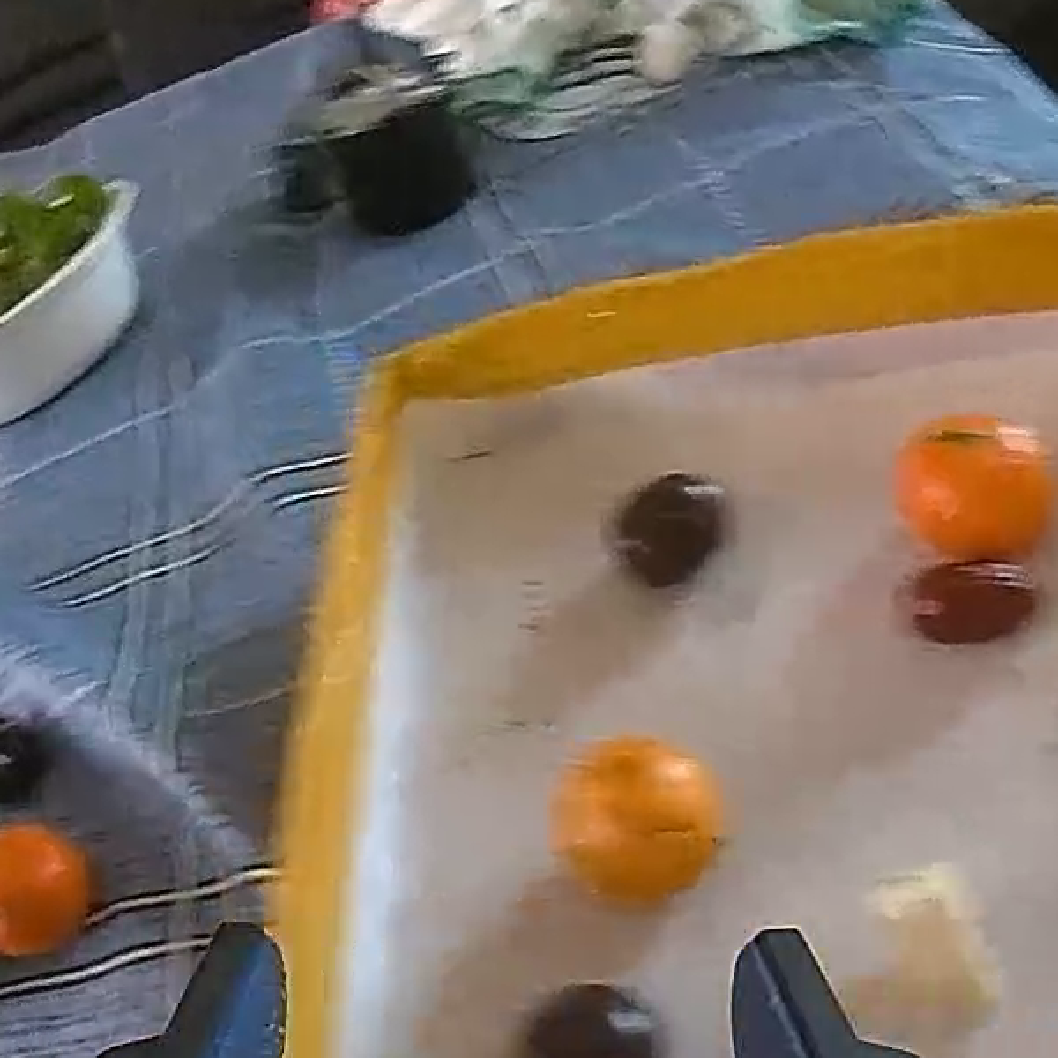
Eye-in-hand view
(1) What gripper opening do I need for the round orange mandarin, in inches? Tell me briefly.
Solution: Roughly 1.3 inches.
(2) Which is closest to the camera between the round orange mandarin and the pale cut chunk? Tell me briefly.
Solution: Looks like the pale cut chunk.
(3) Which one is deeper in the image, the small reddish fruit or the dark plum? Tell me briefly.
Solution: Probably the small reddish fruit.
